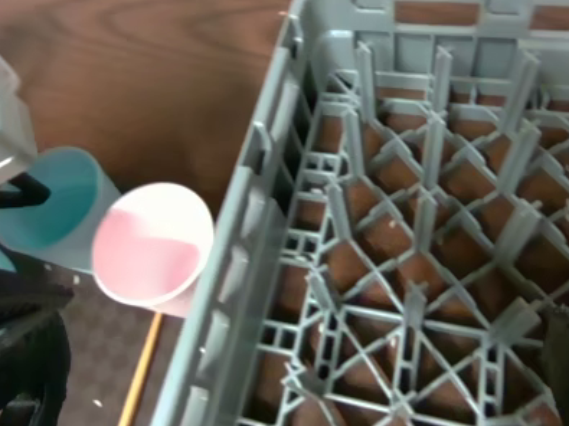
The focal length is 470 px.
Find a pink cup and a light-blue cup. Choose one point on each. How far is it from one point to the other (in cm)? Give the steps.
Pink cup: at (156, 232), depth ≈ 28.0 cm
Light-blue cup: at (46, 230), depth ≈ 32.3 cm
Difference across the image ≈ 9.0 cm
Depth difference = 32.3 - 28.0 = 4.3 cm
Distance = √(difference across the image² + depth difference²) = √(9.0² + 4.3²) = 10.0 cm
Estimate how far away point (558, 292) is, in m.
0.288
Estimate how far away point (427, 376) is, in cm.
28.6
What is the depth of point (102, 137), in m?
0.437
